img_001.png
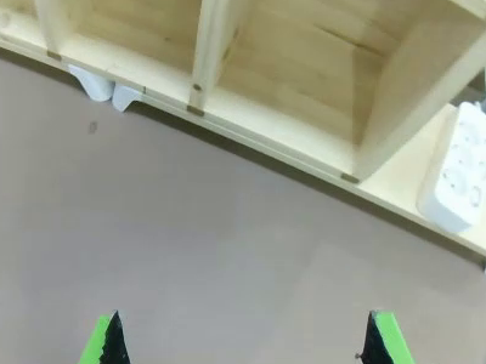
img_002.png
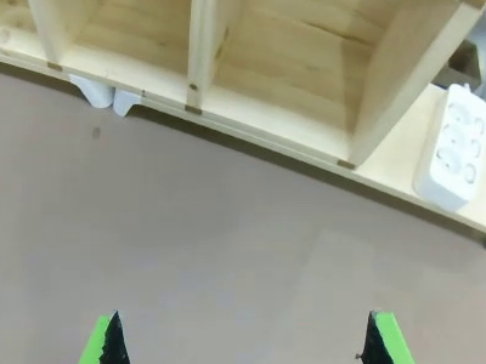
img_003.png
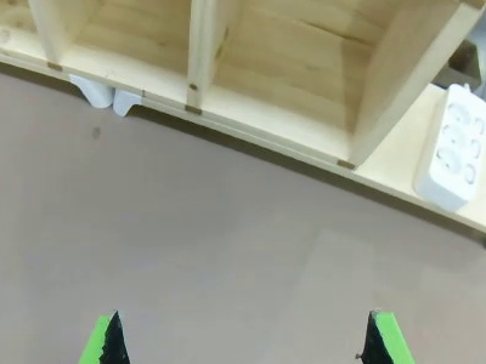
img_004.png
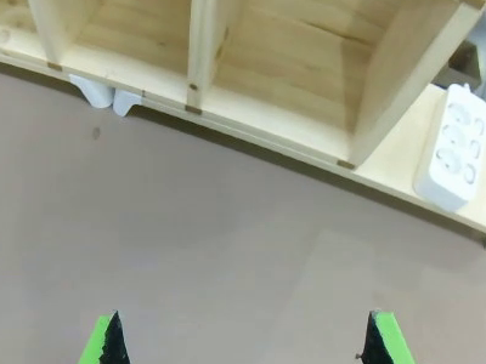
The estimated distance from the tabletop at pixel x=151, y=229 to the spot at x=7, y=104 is 27.8 centimetres.
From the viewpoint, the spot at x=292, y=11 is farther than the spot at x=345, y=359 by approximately 8.6 centimetres.
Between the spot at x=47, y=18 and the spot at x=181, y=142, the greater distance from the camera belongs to the spot at x=181, y=142.
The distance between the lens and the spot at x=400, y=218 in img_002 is 55.7 centimetres.
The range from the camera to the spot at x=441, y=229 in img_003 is 56.1 centimetres.
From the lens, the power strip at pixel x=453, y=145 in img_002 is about 51.0 centimetres away.
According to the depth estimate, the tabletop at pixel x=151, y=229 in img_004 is 50.4 centimetres from the camera.
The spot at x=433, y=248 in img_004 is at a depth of 54.8 centimetres.
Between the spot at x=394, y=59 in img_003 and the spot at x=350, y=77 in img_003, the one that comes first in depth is the spot at x=394, y=59 in img_003.
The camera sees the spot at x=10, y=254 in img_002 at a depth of 46.4 centimetres.
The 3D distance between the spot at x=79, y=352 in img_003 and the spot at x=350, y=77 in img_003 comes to 46.8 centimetres.
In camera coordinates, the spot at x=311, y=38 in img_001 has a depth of 54.7 centimetres.
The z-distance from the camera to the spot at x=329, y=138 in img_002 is 50.9 centimetres.
